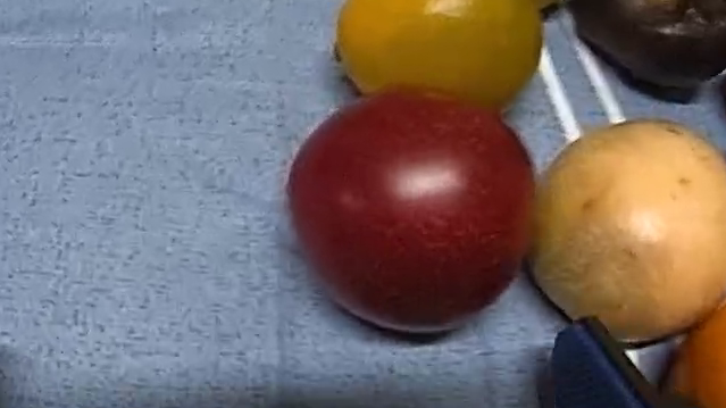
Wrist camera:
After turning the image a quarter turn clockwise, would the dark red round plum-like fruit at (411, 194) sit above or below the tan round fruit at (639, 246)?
above
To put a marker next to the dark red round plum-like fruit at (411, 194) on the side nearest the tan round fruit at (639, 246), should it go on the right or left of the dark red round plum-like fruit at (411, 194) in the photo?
right
